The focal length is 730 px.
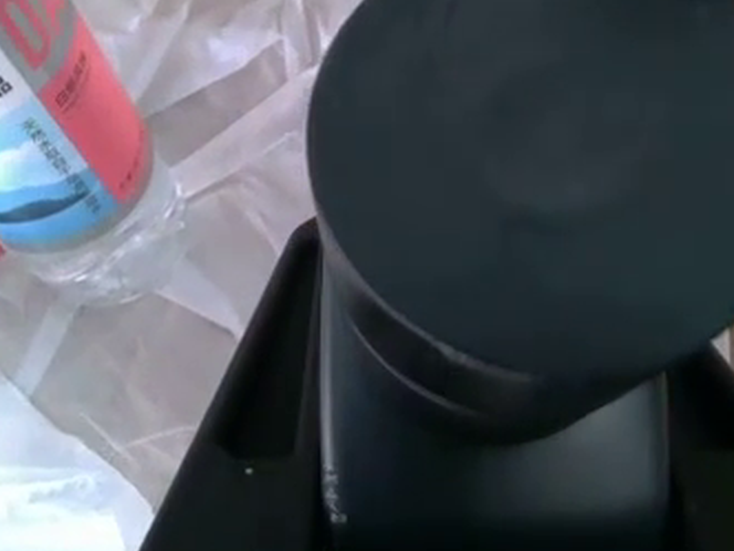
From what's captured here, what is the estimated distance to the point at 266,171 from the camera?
0.862ft

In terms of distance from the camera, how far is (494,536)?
0.238ft

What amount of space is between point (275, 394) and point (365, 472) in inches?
0.80

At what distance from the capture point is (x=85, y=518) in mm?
157

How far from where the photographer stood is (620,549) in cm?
7.3

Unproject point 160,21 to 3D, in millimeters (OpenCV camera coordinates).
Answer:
(-79, -97, 274)

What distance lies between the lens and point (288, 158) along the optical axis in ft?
0.862

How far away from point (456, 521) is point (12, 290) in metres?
0.226

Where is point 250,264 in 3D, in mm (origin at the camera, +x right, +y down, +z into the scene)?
(-41, -4, 250)

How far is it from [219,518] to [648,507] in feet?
0.145

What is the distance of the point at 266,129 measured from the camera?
0.879 feet

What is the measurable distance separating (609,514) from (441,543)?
0.057 ft

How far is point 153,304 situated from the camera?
0.248 m

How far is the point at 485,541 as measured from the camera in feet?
0.238

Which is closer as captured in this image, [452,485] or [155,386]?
[452,485]

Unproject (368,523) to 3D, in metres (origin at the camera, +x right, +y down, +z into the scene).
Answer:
(0.000, 0.025, 0.073)

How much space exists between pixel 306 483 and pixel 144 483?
0.528 ft

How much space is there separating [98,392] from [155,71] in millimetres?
123

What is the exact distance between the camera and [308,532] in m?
0.073
